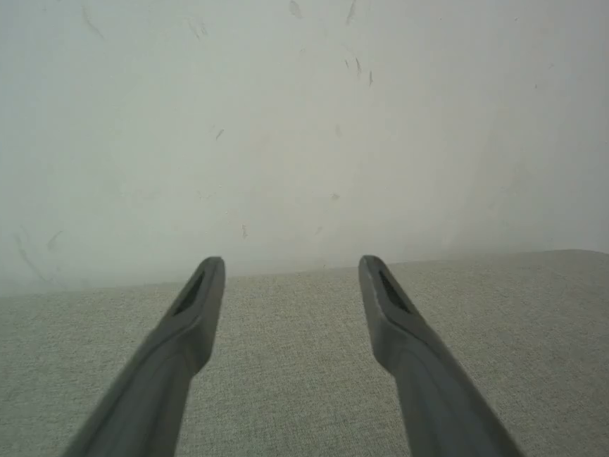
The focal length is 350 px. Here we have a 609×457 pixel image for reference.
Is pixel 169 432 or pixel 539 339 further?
pixel 539 339

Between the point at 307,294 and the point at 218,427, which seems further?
the point at 307,294

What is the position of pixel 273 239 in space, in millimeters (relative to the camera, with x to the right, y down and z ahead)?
(-44, 16, 478)

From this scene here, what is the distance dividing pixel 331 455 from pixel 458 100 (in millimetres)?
431

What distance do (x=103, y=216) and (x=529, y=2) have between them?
0.577 metres

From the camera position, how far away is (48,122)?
342mm

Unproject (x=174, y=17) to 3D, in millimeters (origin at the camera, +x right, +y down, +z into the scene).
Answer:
(-128, -205, 326)

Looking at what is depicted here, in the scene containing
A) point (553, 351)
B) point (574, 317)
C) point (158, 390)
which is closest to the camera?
point (158, 390)

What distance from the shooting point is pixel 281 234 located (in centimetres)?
47.7

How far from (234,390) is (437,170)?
0.403m

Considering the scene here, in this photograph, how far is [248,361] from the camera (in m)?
0.239

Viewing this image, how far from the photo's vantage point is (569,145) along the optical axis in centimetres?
53.2

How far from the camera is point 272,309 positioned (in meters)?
0.295

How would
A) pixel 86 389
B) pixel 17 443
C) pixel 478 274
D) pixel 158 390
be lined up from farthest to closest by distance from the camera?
pixel 478 274
pixel 86 389
pixel 17 443
pixel 158 390

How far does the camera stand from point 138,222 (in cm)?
41.9

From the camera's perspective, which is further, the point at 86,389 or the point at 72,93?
the point at 72,93

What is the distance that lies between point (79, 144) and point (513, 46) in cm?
53.0

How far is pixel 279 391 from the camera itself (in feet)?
0.708

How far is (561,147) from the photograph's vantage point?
0.530 metres

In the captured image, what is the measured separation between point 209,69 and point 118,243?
0.237 metres

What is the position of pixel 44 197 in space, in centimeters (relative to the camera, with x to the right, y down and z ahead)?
(-29.1, -3.4, 37.7)

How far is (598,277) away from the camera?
0.379 m

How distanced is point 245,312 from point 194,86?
0.241 meters
